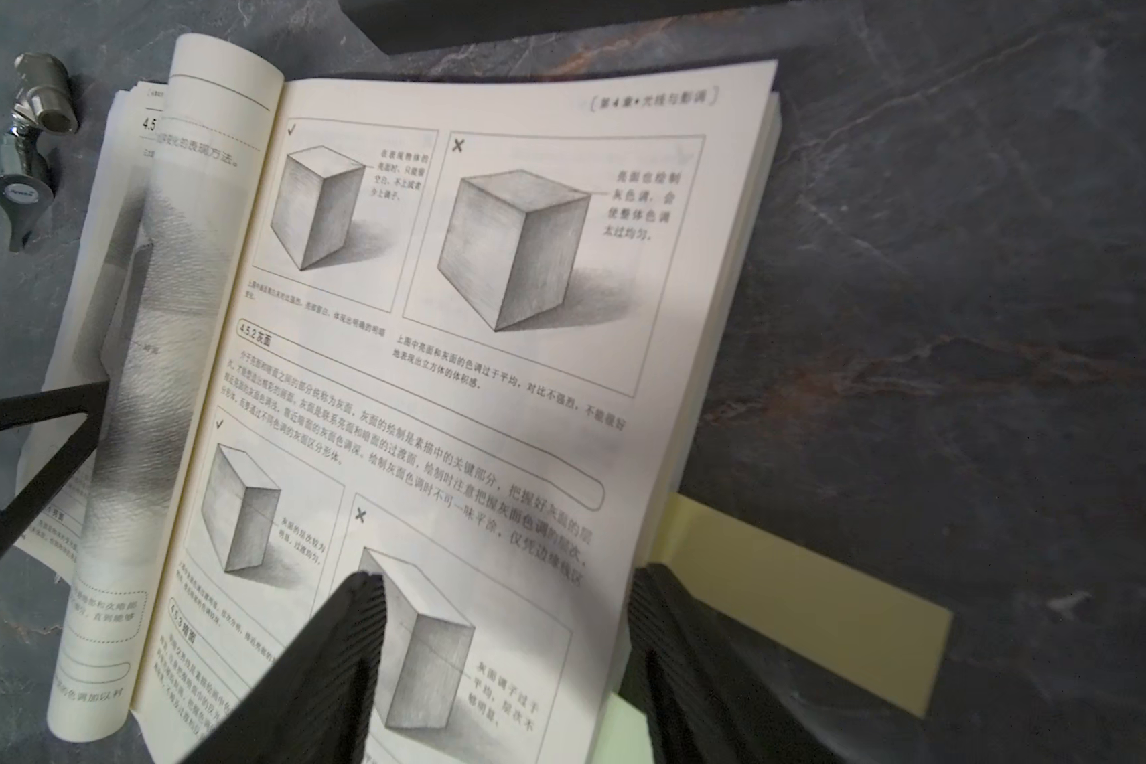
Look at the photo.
0.97 centimetres: is the yellow sticky note wider than that?
A) No
B) Yes
Answer: B)
the depth at the yellow sticky note?
A) 10.4 centimetres
B) 6.6 centimetres
Answer: A)
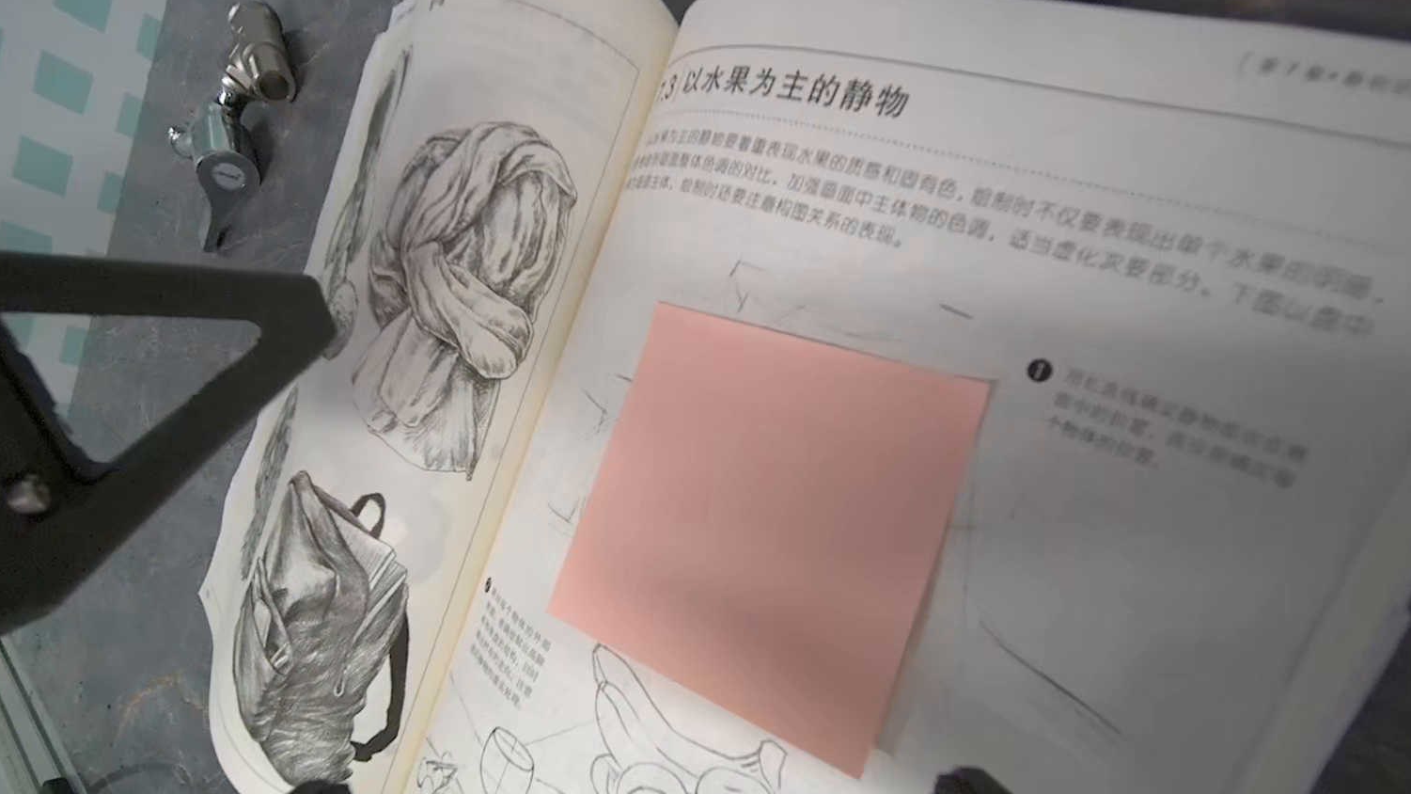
4.3 centimetres: is the used sticky note wider than that?
A) Yes
B) No
Answer: A)
the depth at the open sketch book?
A) 12.2 centimetres
B) 7.7 centimetres
C) 3.1 centimetres
D) 4.9 centimetres
Answer: A)
